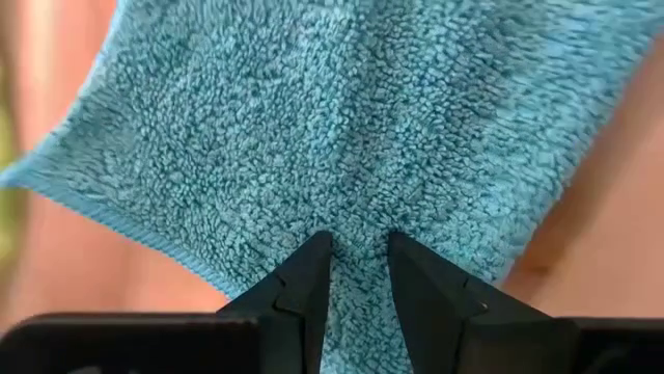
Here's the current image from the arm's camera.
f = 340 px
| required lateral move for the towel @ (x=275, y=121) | left |
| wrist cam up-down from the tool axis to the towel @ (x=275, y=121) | up by 3.9 centimetres |
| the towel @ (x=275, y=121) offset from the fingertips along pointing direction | 1.7 centimetres |
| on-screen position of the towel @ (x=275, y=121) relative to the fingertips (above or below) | above |
